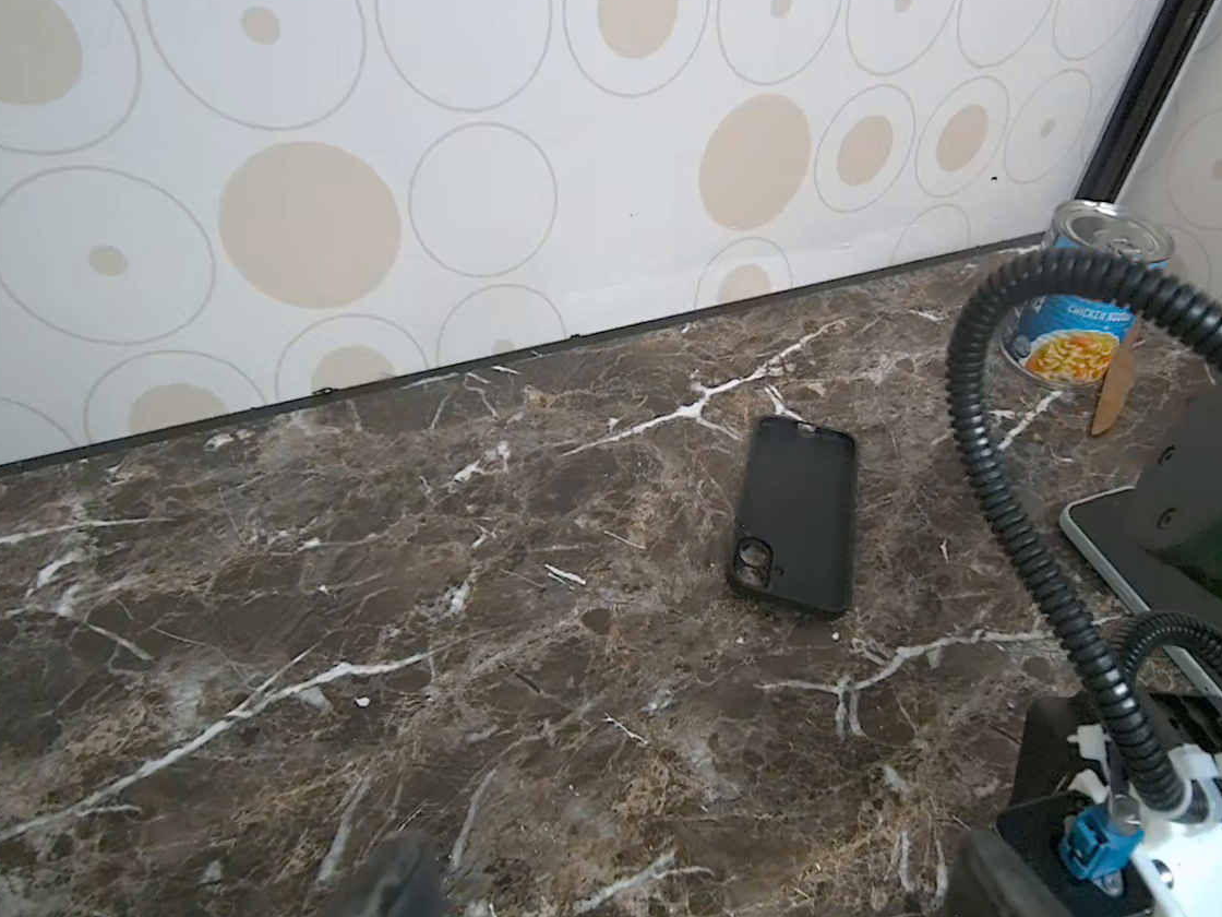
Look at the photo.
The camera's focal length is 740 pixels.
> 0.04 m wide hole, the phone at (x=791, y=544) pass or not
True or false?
false
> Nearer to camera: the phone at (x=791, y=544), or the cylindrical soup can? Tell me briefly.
Should be the phone.
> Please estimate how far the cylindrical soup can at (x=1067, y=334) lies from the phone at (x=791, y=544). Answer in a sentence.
I get 0.284 m.
